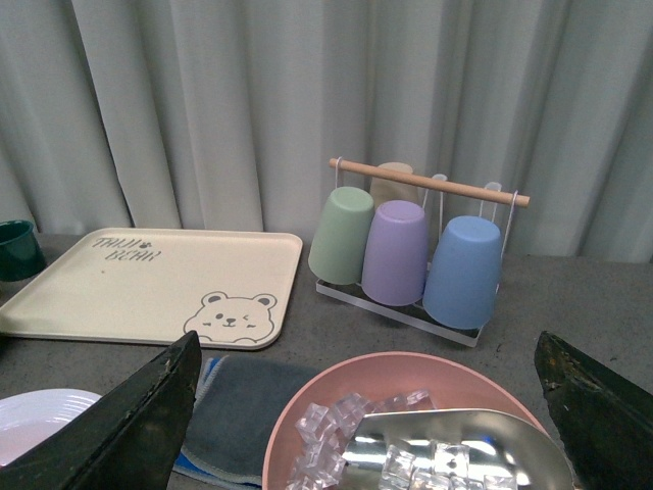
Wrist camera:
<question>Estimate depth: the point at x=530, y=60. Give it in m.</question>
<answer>0.529 m</answer>
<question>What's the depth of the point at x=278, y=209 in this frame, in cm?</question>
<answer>68.9 cm</answer>
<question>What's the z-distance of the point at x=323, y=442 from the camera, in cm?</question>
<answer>30.2 cm</answer>
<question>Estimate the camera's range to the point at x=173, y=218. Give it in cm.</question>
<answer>71.0 cm</answer>
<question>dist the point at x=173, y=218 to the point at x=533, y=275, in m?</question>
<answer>0.601 m</answer>
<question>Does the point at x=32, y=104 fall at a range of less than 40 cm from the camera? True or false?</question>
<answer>false</answer>
